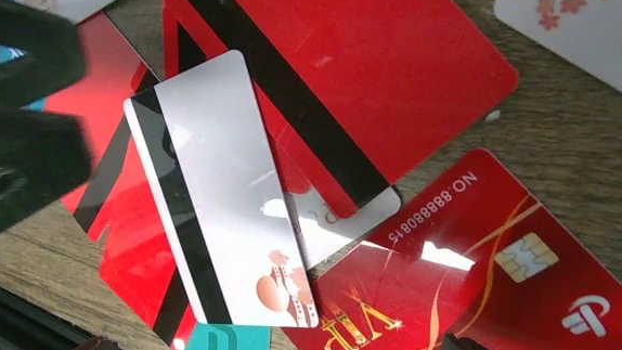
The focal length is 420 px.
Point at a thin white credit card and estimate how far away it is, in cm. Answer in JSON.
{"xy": [211, 172], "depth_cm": 13.6}
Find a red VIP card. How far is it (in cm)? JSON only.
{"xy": [474, 261], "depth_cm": 10.3}
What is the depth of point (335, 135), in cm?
11.1
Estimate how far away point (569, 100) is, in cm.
8.4
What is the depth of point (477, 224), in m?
0.100
